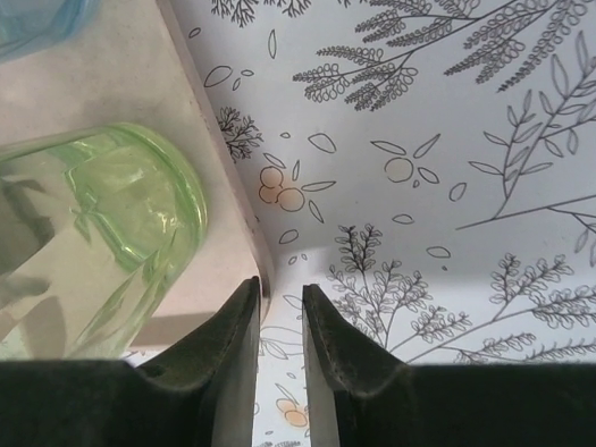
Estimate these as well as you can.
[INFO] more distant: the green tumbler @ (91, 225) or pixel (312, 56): the green tumbler @ (91, 225)
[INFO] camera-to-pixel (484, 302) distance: 5.6 inches
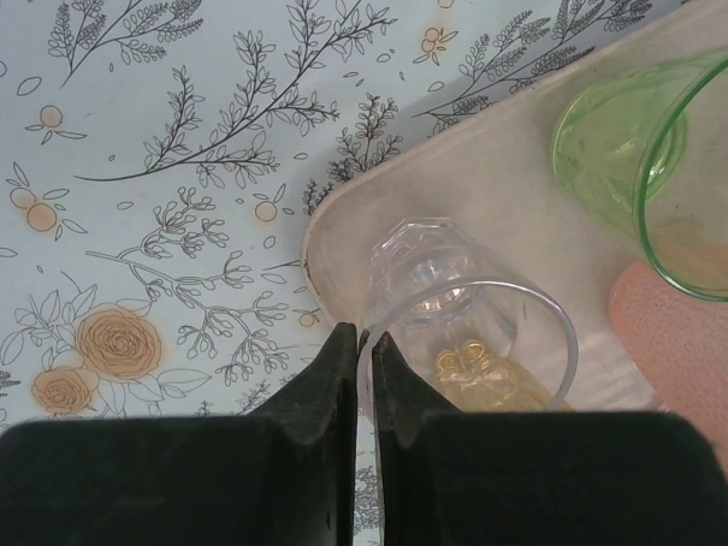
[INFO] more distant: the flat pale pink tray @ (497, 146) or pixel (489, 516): the flat pale pink tray @ (497, 146)
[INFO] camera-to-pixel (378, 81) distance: 7.4 inches
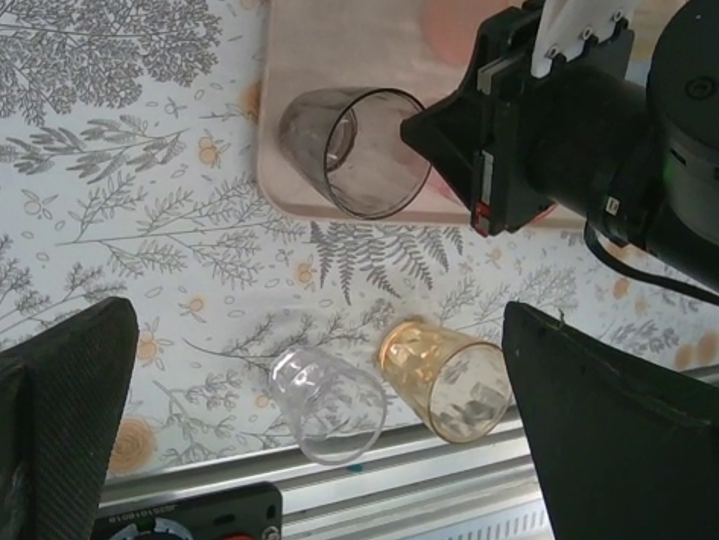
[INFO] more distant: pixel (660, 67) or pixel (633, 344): pixel (633, 344)
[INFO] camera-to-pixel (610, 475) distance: 3.9 inches
